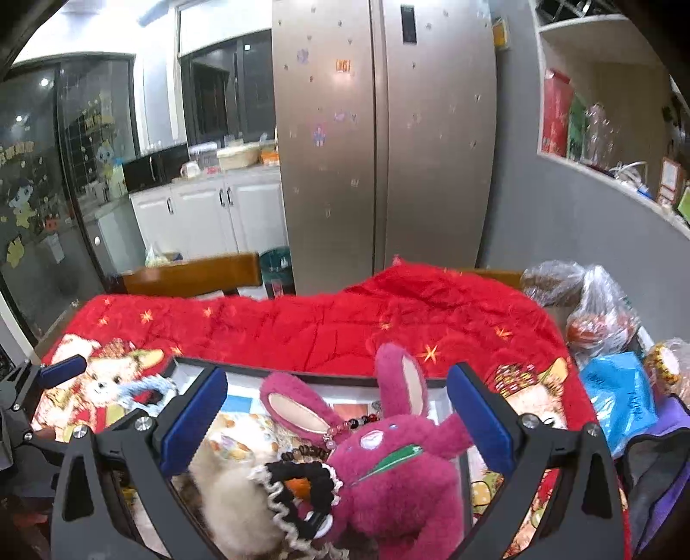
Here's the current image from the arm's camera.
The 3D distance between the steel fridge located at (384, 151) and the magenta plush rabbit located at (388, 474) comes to 1.046 metres.
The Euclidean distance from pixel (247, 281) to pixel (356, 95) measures 0.810 metres.
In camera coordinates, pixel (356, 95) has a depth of 0.805 metres.
